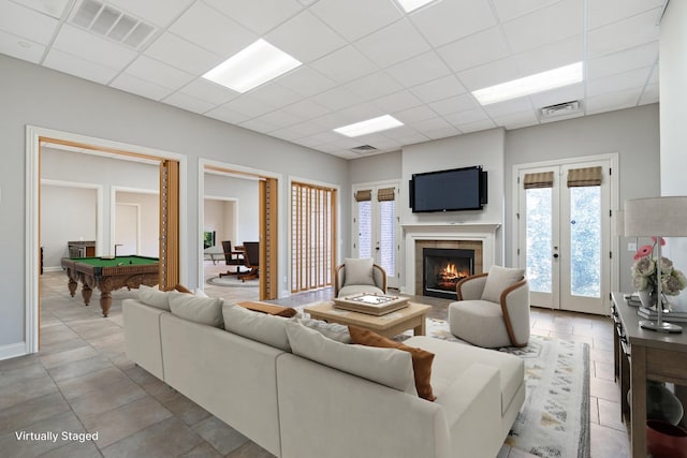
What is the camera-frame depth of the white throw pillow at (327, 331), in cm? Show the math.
Opposite edges: (297, 319), (349, 334)
Actual span parallel to the image plane ≈ 28.3 cm
Span in the image = sqrt((349 - 297)^2 + (334 - 319)^2) = 54 px
Focal length ≈ 320 px
Depth = focal length * actual span / span in the image = 320 * 28.3 / 54 = 167.7 cm
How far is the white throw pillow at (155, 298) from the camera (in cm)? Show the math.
Opposite edges: (137, 292), (168, 301)
Actual span parallel to the image plane ≈ 27.2 cm
Span in the image = sqrt((168 - 137)^2 + (301 - 292)^2) = 32 px
Depth = focal length * actual span / span in the image = 320 * 27.2 / 32 = 272.0 cm
